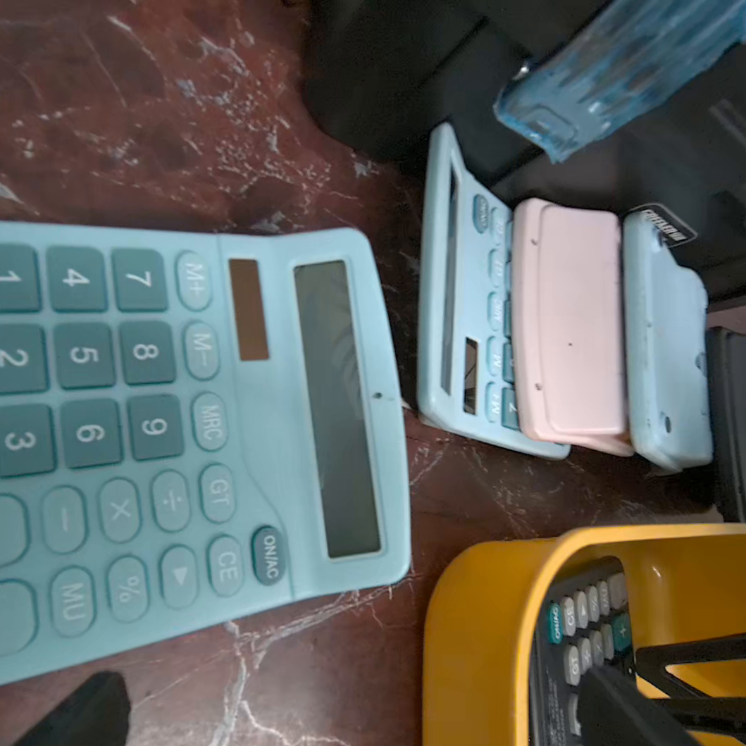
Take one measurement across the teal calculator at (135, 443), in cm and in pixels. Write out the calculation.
Actual span ~ 12.0 cm
Edges: (122, 230), (149, 642)
Span in the image = sqrt((149 - 122)**2 + (642 - 230)**2) = 413 px
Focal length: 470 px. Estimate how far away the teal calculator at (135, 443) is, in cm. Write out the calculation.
Depth = focal length * actual span / span in the image = 470 * 12.0 / 413 = 13.7 cm
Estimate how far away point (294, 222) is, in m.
0.206
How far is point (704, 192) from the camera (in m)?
0.235
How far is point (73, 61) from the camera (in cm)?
16.5
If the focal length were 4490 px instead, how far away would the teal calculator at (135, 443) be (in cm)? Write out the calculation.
Depth = focal length * actual span / span in the image = 4490 * 12.0 / 413 = 130.5 cm
